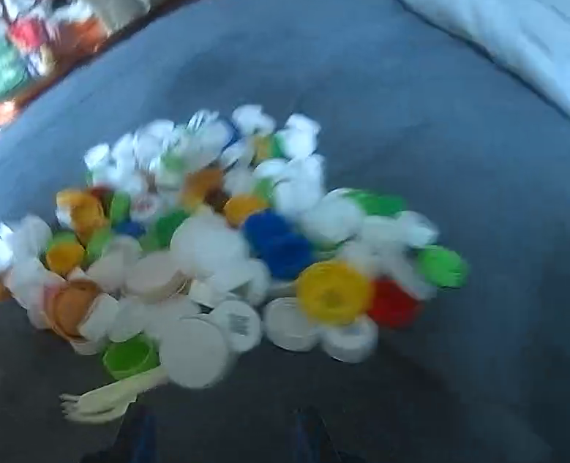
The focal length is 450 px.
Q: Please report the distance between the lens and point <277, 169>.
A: Its depth is about 389 millimeters.
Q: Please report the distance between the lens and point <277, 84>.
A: Its depth is about 572 millimeters.
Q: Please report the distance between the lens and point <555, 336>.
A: Its depth is about 239 millimeters.
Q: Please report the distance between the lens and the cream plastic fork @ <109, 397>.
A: Its depth is about 216 millimeters.
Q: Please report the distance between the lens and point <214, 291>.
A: Its depth is about 253 millimeters.
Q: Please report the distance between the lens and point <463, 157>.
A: Its depth is about 402 millimeters.
